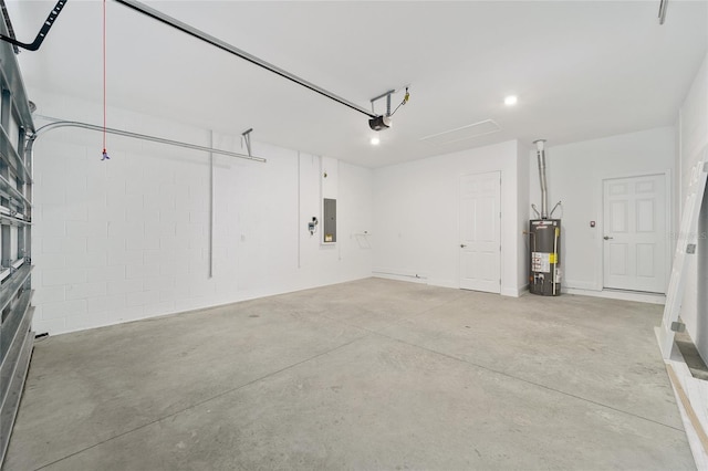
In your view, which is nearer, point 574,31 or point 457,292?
point 574,31

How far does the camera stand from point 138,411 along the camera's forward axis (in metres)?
1.99

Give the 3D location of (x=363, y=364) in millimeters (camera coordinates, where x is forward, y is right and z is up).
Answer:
(2668, 86, -1177)

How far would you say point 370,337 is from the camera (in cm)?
333

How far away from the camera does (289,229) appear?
19.6 ft

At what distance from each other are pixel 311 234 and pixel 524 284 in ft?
14.6

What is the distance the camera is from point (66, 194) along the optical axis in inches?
142

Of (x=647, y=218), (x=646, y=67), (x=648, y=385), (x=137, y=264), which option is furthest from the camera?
(x=647, y=218)

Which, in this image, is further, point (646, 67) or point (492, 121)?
point (492, 121)

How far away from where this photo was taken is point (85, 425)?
73.2 inches

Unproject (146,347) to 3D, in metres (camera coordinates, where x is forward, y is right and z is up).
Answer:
(3.10, -2.20, -1.19)

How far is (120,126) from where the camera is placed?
12.9ft

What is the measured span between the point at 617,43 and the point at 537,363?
9.79 feet

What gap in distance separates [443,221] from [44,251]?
254 inches

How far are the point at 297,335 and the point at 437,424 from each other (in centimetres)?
201

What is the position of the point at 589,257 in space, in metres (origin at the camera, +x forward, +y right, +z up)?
(5.42, 4.36, -0.40)

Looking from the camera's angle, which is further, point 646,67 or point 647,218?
point 647,218

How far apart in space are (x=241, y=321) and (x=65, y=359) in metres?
1.72

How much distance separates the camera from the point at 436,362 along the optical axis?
270 cm

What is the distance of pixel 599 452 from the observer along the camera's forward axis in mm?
1595

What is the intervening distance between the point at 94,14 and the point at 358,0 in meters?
2.07

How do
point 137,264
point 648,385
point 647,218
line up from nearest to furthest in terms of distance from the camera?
point 648,385 → point 137,264 → point 647,218

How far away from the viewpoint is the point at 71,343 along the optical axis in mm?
3246
